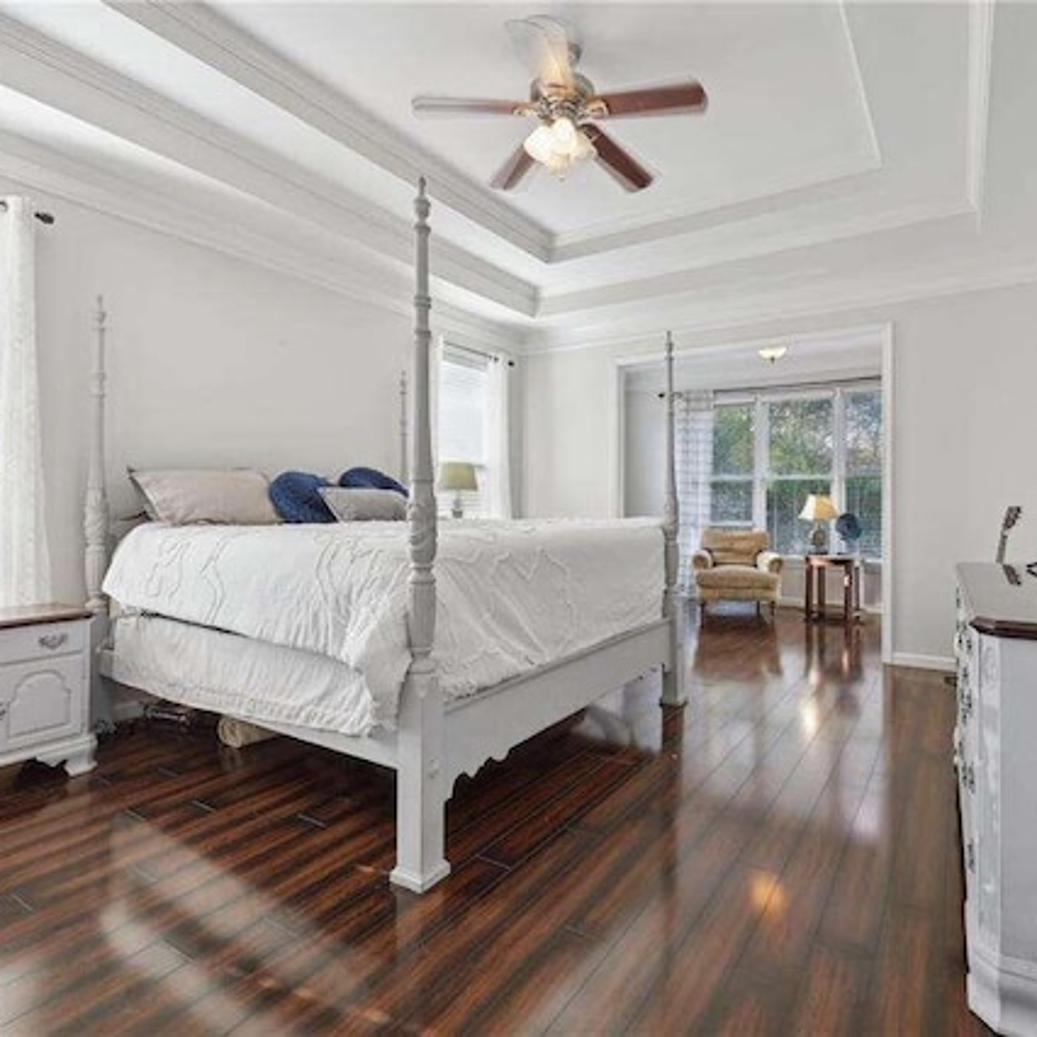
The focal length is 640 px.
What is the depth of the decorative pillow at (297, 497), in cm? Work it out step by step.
Edges: (268, 484), (333, 484)
Real size ≈ 34.4 cm
Apparent size = 333 - 268 = 65 px
Distance = focal length × real size / apparent size = 640 × 34.4 / 65 = 338.7 cm
